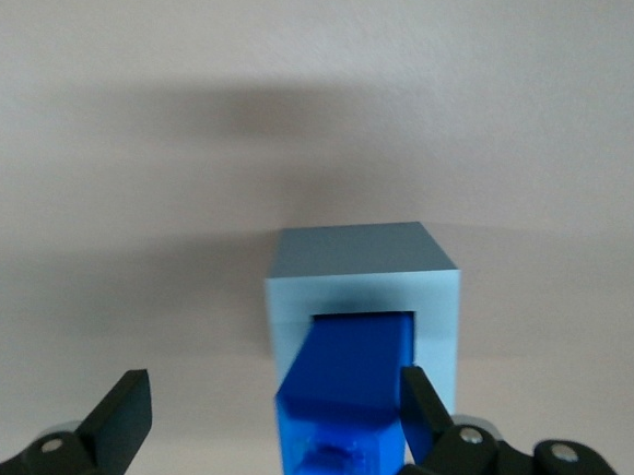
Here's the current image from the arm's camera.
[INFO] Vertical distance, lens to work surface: 26.8 centimeters
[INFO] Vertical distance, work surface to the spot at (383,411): 14.4 centimeters
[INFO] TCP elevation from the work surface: 13.3 centimeters
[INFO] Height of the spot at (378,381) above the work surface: 12.9 centimeters
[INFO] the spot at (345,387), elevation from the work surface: 13.2 centimeters
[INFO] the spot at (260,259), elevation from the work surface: 0.0 centimeters
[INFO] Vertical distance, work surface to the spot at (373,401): 13.9 centimeters
